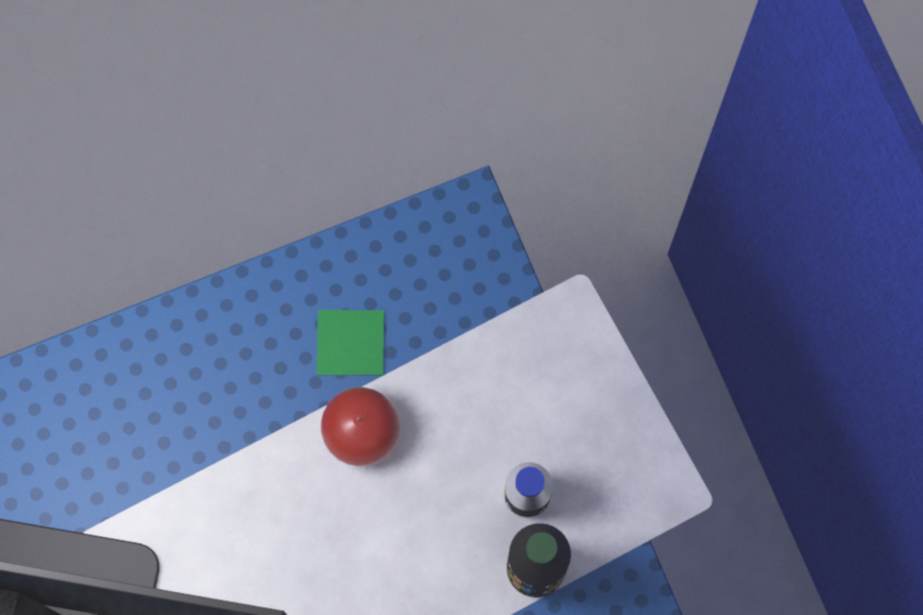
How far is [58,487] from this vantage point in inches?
92.87

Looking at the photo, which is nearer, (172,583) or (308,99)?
(172,583)

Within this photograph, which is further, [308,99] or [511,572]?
[308,99]

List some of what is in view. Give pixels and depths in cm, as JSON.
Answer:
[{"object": "tile", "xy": [350, 343], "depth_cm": 239.0}]

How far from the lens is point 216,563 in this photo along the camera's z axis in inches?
92.11

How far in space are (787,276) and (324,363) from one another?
60.3cm

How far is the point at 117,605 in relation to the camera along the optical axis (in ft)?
6.63

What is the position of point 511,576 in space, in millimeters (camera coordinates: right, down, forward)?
(51, 278, 2280)

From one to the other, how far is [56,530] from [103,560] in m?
0.06

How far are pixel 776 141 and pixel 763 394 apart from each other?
2.195ft

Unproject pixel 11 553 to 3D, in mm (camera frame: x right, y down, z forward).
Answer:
(-477, 260, 2332)

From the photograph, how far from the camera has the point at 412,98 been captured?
133.18 inches

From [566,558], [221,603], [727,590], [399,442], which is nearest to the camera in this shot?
[221,603]

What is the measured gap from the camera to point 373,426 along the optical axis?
90.41 inches

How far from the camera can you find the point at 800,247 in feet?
8.28

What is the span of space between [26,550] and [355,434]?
373 mm

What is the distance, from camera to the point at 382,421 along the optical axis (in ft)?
7.55

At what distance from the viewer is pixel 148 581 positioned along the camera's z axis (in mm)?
2325
